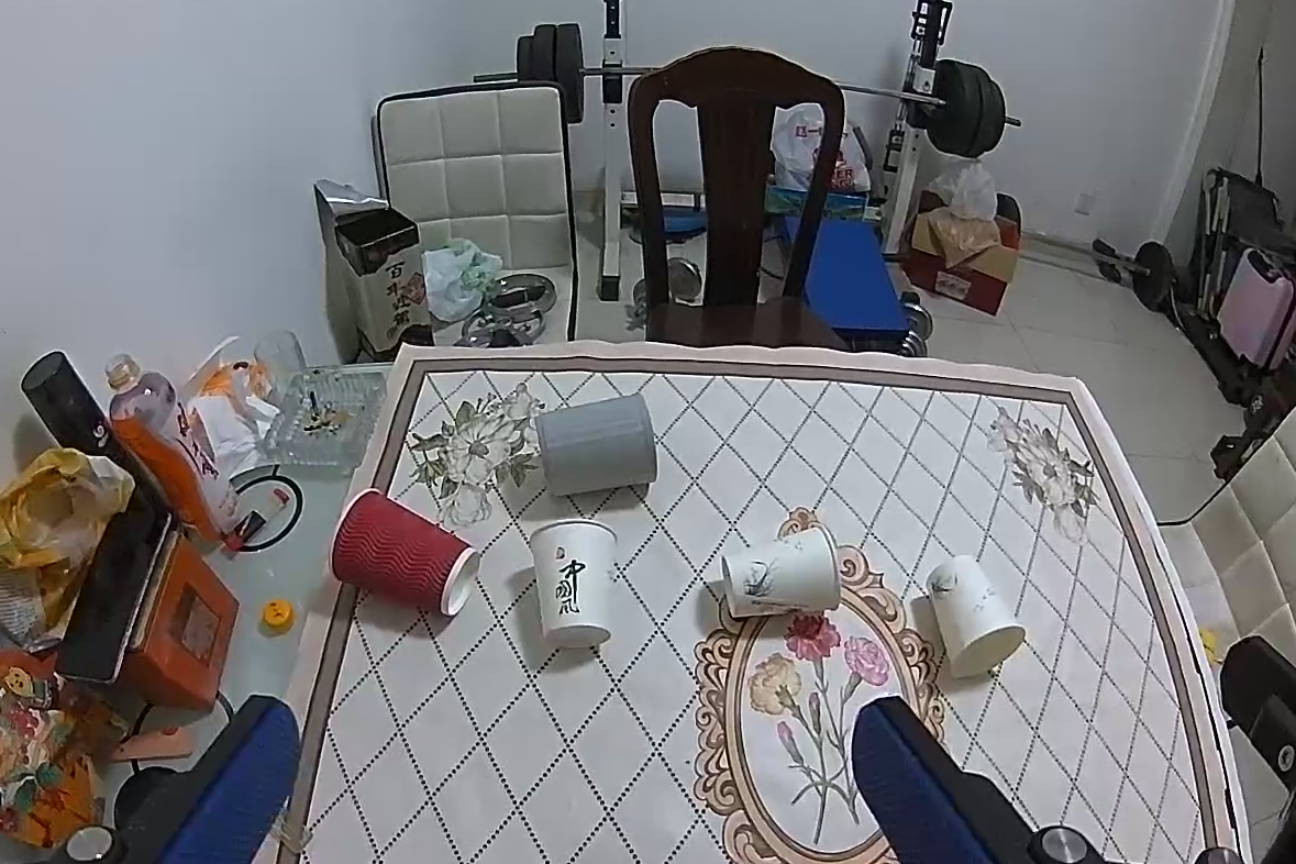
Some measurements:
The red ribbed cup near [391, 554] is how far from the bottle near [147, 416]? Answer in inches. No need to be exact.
Approximately 10 inches.
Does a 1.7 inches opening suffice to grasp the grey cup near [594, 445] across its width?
Nope
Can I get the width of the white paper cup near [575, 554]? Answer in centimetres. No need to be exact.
About 6 centimetres, judging by the image.
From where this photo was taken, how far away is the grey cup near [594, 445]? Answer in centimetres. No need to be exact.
60 centimetres from the camera.
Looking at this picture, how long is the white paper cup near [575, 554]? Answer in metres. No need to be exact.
Somewhere around 0.10 metres.
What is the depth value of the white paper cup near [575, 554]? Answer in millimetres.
That's 537 millimetres.
